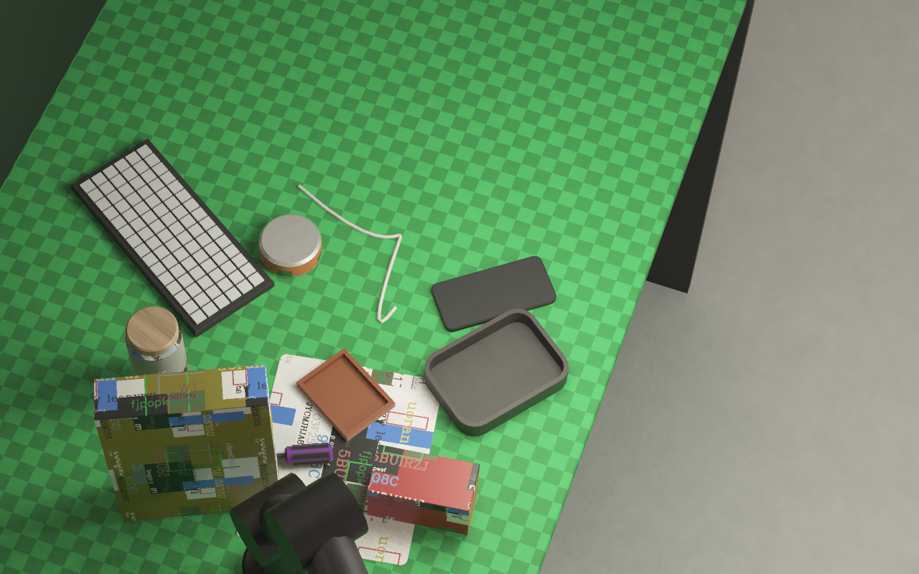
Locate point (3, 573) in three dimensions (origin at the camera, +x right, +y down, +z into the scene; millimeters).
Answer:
(-572, 360, 2631)

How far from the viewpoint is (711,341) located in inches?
150.90

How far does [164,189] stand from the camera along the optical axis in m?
2.909

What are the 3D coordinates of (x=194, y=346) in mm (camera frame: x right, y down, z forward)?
(-354, 80, 2802)

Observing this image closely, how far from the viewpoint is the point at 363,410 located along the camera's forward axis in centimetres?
275.5

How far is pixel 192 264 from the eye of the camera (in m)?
2.848

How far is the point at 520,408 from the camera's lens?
2.747m

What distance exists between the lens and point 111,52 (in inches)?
120.01

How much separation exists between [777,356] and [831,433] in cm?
17.7

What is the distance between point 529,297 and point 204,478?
53.2cm

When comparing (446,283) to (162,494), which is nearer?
(162,494)

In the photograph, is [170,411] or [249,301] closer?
[170,411]

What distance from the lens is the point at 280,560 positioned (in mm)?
2525

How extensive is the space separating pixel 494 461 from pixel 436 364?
0.159 meters

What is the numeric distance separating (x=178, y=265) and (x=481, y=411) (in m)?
0.462

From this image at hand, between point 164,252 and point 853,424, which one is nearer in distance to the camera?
point 164,252

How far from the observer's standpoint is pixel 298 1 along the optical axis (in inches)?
122.14
